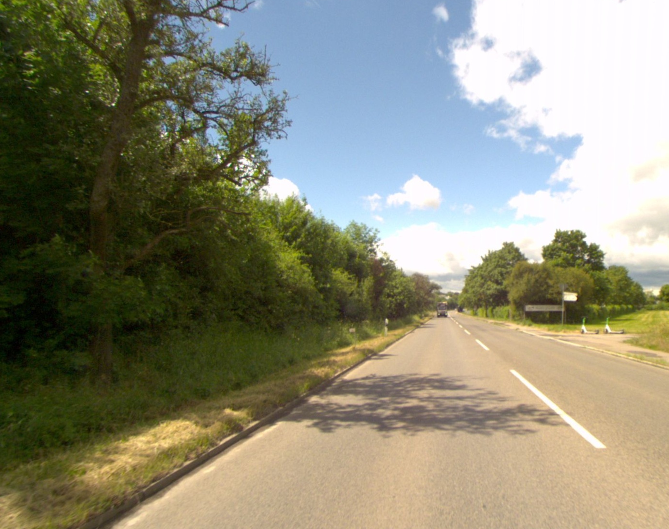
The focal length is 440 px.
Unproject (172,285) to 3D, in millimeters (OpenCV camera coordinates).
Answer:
(-3550, 560, 11521)

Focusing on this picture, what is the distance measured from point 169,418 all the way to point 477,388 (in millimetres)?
5674

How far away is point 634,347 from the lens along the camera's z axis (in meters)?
15.6

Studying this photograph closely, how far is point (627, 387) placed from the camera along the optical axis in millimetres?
8115

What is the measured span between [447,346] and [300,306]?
733cm

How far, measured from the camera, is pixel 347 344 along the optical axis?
21.3 m

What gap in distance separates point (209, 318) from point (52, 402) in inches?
264

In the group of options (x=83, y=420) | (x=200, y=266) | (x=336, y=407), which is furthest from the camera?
(x=200, y=266)

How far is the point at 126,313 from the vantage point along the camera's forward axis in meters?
9.00

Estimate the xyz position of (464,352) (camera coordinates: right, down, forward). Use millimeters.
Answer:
(5020, 3358, 15938)

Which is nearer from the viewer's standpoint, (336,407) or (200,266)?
(336,407)

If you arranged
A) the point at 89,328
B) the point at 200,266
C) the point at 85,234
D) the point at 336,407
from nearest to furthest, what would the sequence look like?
the point at 336,407, the point at 89,328, the point at 85,234, the point at 200,266

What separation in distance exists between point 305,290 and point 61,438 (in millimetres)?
15266

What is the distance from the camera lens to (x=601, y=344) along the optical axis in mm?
17448

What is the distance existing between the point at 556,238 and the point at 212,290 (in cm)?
6587

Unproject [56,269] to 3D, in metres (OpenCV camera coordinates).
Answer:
(-3.93, 0.15, 7.80)

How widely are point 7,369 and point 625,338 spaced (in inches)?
963

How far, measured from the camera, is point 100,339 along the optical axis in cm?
920

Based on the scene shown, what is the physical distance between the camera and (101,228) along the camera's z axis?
810 cm

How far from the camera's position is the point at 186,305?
12395 mm

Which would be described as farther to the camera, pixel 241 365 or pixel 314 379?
pixel 241 365

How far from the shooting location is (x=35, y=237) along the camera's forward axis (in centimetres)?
842

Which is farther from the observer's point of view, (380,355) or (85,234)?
(380,355)
